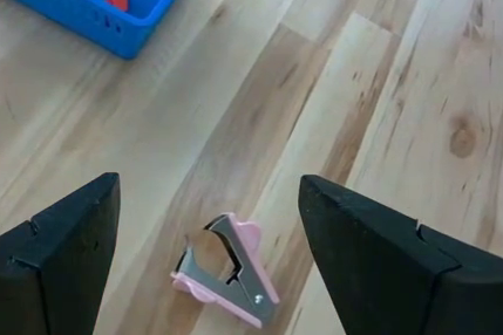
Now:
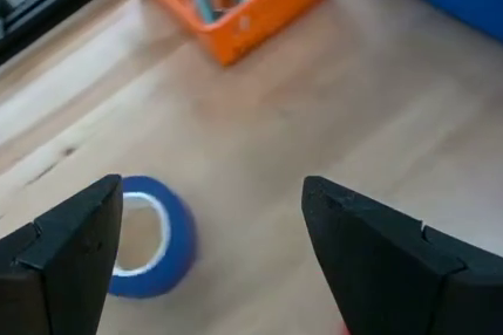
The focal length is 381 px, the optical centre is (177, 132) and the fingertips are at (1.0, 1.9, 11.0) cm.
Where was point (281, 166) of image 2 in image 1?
out of view
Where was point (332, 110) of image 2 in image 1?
out of view
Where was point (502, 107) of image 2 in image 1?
[105, 103]
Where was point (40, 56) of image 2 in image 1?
out of view
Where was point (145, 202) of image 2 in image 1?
out of view
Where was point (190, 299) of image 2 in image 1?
out of view
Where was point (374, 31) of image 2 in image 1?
out of view
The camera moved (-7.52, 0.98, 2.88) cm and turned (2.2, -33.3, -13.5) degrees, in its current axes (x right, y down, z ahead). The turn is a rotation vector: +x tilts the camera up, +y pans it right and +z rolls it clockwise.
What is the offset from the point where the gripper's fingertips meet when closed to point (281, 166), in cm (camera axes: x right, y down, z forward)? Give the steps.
Same point in image 1: out of view, so can't triangulate
Depth by eye ≈ 22.0 cm
Right of the camera = (x - centre x) * depth / focal length = (281 - 177) * 22.0 / 381 = 6.0 cm
Down from the camera = (y - centre y) * depth / focal length = (166 - 132) * 22.0 / 381 = 2.0 cm
From the fingertips = (right, down, depth) - fingertips = (6.0, 2.0, 22.0) - (1.0, 1.9, 11.0) = (5.0, 0.1, 11.0) cm
Between the fingers? no
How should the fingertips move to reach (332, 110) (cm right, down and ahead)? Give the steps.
Same point in image 1: out of view, so can't triangulate
Depth by eye ≈ 22.6 cm
Right of the camera = (x - centre x) * depth / focal length = (332 - 177) * 22.6 / 381 = 9.2 cm
Down from the camera = (y - centre y) * depth / focal length = (110 - 132) * 22.6 / 381 = -1.3 cm
From the fingertips = (right, down, depth) - fingertips = (9.2, -1.3, 22.6) - (1.0, 1.9, 11.0) = (8.2, -3.2, 11.6) cm
Between the fingers? no
